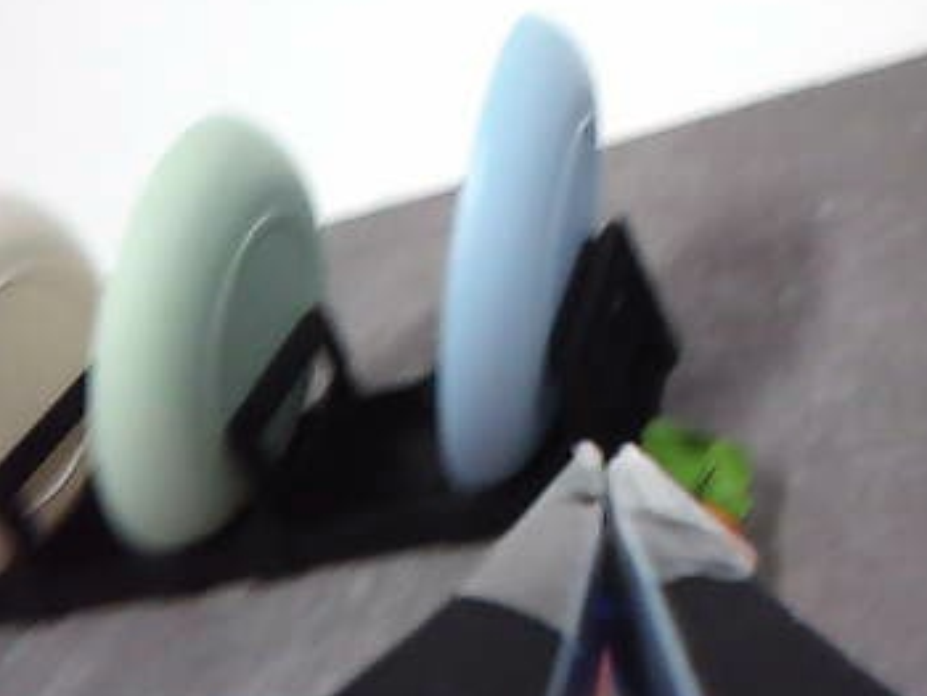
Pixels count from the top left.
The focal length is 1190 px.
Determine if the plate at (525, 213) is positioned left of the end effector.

yes

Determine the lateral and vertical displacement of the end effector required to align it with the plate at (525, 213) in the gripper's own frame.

Go 1.1 inches to the left and 2.3 inches down.

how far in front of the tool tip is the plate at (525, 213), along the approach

Looks like 10.3 inches.

